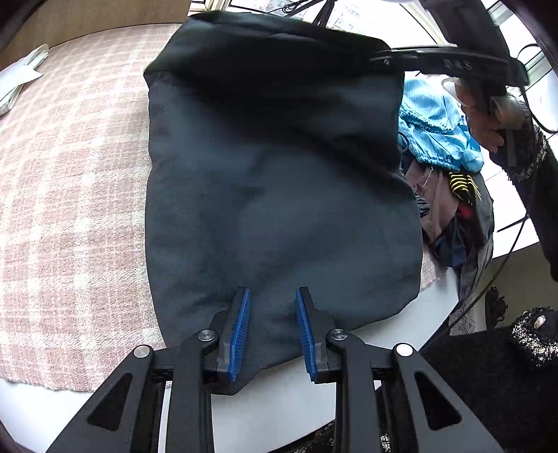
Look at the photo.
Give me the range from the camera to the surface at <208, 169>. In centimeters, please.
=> 13.7 centimeters.
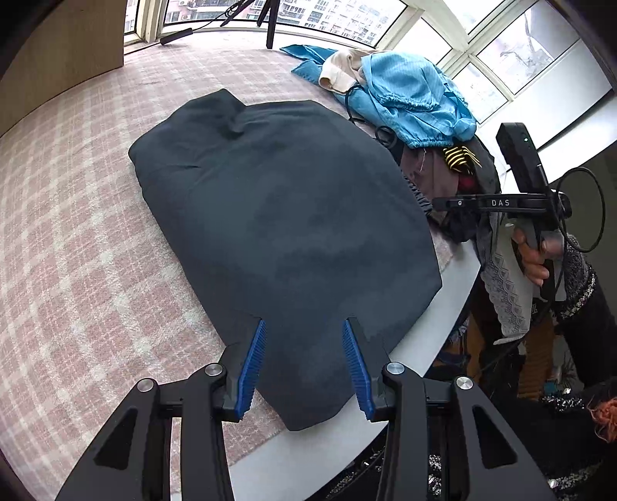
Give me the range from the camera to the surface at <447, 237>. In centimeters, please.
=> 36.2 centimeters.
